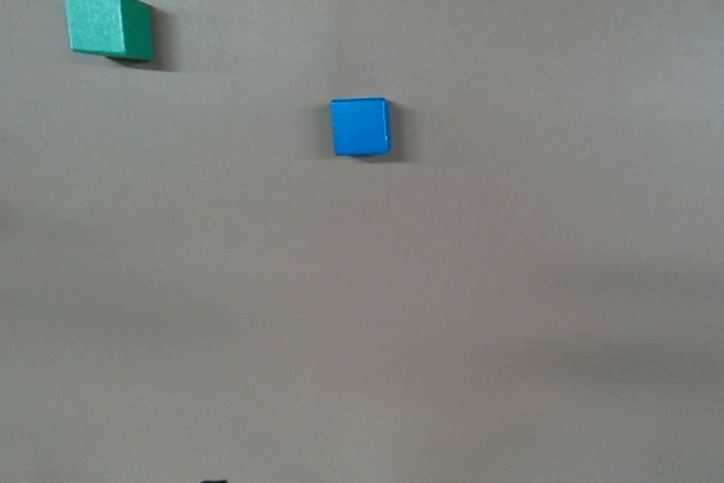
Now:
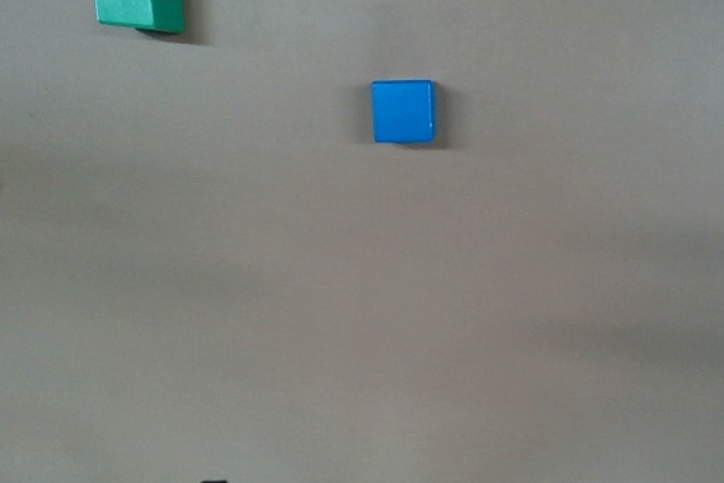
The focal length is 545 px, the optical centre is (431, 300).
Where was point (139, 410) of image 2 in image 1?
[110, 428]
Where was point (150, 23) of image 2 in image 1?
[122, 51]
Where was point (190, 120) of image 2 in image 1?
[159, 141]
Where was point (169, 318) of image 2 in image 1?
[140, 333]
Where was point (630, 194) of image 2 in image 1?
[572, 198]
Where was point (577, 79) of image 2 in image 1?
[518, 95]
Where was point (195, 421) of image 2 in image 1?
[167, 436]
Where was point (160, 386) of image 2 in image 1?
[131, 402]
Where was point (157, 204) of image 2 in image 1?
[128, 222]
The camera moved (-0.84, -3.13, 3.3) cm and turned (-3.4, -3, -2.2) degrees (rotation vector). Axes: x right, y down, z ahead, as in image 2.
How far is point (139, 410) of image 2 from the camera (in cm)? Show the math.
Match in image 1: (110, 428)
Lens distortion: small
With the camera's turn undone = (110, 428) rotated by (3.4, 3, 2.2) degrees = (147, 380)
Parallax in y = 380 - 410 = -30 px
Pixels from centre = 380 - 300 = 80 px
Depth = (focal length · move down - pixels from centre · move ahead) / parallax = (545 · (-3.13) - 80 · 3.3) / (-30) = (-1705.85 - 264) / (-30) = -1969.85 / (-30) = 65.7 cm
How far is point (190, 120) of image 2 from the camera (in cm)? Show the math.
Match in image 1: (159, 141)
Lens distortion: small
With the camera's turn undone = (159, 141) rotated by (3.4, 3, 2.2) degrees = (196, 100)
Parallax in y = 100 - 120 = -20 px
Pixels from centre = 100 - 300 = -200 px
Depth = (focal length · move down - pixels from centre · move ahead) / parallax = (545 · (-3.13) - (-200) · 3.3) / (-20) = (-1705.85 - (-660)) / (-20) = -1045.85 / (-20) = 52.3 cm
